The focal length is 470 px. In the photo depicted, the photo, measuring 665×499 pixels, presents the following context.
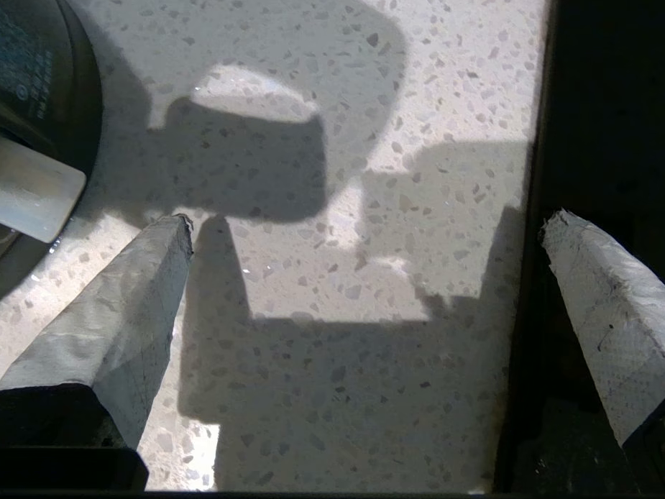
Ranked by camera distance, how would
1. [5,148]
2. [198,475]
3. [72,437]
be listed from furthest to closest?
1. [198,475]
2. [5,148]
3. [72,437]

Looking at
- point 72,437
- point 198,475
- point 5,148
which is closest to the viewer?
point 72,437

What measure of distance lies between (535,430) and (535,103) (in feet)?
0.330

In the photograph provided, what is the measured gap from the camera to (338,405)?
0.134m

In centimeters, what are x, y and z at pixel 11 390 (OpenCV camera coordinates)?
(-4.9, 2.2, 7.0)

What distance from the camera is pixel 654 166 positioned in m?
0.143

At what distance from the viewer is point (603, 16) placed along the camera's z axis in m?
0.153

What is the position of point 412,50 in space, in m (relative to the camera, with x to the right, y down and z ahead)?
(0.027, -0.066, 0.156)

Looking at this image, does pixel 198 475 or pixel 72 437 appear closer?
pixel 72 437

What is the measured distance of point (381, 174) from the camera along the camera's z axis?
14.8cm

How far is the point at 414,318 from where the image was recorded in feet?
0.455

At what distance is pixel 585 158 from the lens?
143mm

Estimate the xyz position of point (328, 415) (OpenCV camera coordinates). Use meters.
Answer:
(-0.001, 0.047, 0.133)

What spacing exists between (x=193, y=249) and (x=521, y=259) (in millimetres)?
100

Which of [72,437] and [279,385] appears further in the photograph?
[279,385]

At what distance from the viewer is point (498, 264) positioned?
0.142m

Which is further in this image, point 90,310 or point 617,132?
point 617,132

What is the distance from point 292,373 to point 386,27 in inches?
4.60

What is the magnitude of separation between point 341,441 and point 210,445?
0.121 feet

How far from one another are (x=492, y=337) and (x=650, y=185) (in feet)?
0.222

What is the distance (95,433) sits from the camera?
0.073 metres

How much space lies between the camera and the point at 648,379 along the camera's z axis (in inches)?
3.17

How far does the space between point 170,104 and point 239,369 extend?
3.45 inches
